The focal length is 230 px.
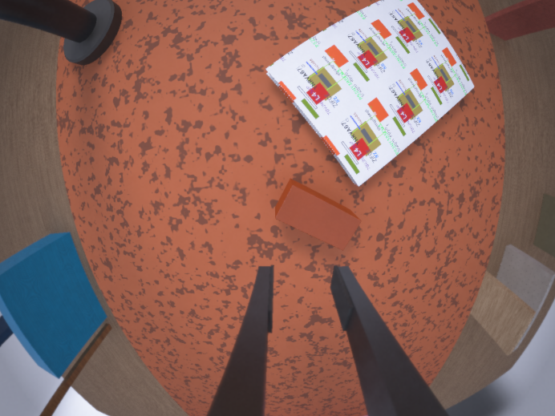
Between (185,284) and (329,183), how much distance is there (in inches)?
7.80

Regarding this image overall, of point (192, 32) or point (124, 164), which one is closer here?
point (192, 32)

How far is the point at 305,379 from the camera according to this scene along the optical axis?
0.996 feet

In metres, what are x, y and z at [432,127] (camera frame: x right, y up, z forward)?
(0.166, 0.086, 0.194)

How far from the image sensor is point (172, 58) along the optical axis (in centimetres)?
17.6

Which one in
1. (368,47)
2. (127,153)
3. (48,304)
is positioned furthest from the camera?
(48,304)

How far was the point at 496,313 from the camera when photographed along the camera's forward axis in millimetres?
810

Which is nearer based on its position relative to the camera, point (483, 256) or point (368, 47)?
point (368, 47)

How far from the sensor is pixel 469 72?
17.2 cm

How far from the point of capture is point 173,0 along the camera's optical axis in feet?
0.51

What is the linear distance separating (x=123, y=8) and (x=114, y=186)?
0.22 meters

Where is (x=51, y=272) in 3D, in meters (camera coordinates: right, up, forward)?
(-1.413, -0.404, 0.886)

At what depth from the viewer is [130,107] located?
7.42 inches

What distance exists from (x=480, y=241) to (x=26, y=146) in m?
2.36

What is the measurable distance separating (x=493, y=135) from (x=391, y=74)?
0.18 meters

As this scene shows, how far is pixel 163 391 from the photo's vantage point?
163.1 centimetres

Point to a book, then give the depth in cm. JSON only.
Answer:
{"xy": [374, 82], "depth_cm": 17.1}

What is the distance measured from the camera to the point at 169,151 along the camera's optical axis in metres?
0.20

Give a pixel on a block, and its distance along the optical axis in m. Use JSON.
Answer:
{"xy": [316, 215], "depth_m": 0.184}
